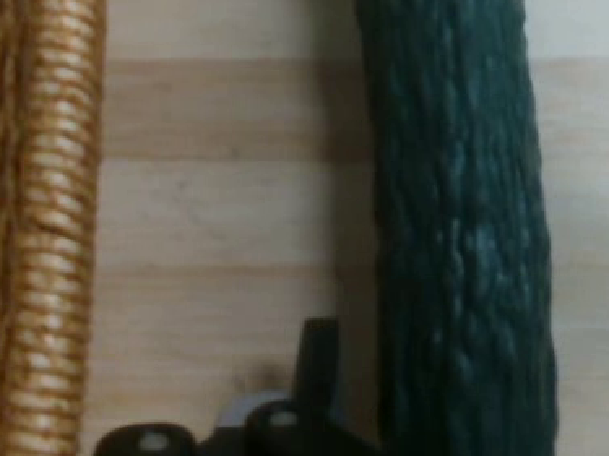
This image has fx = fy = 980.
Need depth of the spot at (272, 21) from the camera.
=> 23.0 cm.
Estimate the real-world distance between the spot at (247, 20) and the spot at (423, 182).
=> 7.3 cm.
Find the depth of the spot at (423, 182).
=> 18.1 cm.
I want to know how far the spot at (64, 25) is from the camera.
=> 15.0 cm.
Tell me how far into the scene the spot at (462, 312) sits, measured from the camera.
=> 17.7 cm.
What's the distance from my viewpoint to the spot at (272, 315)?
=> 21.9 cm.
